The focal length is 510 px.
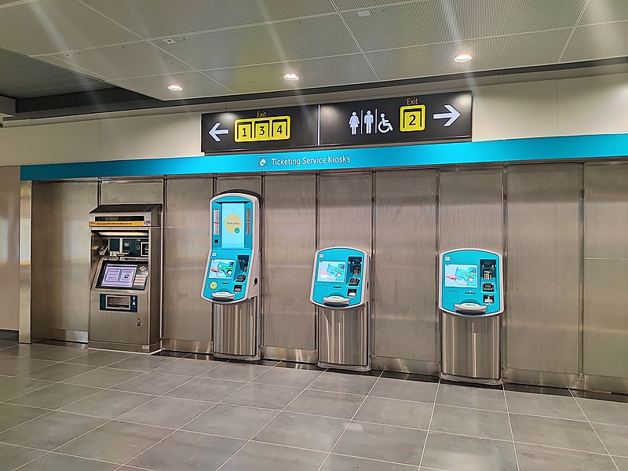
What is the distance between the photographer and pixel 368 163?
573 cm

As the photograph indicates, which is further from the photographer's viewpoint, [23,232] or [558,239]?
[23,232]

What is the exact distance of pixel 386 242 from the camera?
6156mm

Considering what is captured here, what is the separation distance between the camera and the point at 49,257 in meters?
7.73

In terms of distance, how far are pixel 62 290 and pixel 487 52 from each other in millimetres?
6666

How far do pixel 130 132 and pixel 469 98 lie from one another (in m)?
4.34

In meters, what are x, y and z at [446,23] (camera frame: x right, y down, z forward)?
(0.99, -1.59, 3.85)

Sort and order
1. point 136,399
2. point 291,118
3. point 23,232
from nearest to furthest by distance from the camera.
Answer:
point 136,399 → point 291,118 → point 23,232

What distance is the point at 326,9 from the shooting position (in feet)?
11.9

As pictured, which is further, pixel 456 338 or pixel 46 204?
pixel 46 204

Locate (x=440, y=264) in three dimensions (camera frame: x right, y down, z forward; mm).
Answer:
(1413, 328, 5711)

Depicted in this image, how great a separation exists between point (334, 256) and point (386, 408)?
2.00 meters

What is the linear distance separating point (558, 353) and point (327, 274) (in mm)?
2658

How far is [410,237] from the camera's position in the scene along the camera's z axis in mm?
6066

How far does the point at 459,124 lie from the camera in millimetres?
5465

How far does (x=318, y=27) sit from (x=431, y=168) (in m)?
2.56

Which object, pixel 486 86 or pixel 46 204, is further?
pixel 46 204

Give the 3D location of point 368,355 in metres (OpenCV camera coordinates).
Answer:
(0.65, 1.43, 6.07)

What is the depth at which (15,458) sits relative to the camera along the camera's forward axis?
3621 mm

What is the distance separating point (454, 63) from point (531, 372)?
338 centimetres

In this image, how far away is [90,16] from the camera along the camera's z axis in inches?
148

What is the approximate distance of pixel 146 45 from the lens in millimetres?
4348

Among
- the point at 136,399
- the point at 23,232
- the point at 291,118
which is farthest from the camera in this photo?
the point at 23,232
